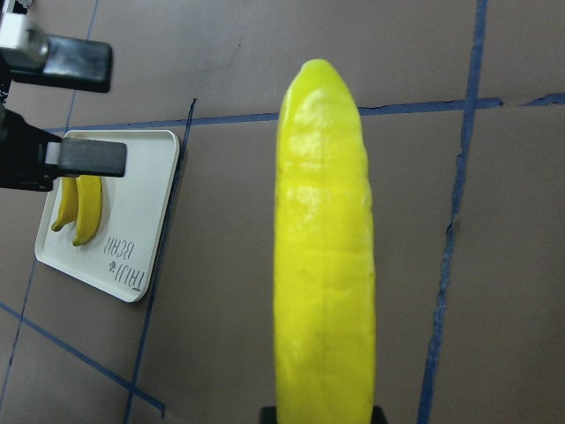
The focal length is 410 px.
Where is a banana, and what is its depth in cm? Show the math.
Position in the image: (324, 262)
Edges: (274, 241), (372, 241)
Span in the image = 372 - 274 = 98 px
Actual span ≈ 3.2 cm
Distance = focal length · actual span / span in the image = 410 · 3.2 / 98 = 13.4 cm
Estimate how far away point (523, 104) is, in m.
0.351
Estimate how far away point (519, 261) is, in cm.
33.1
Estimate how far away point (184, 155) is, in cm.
61.2
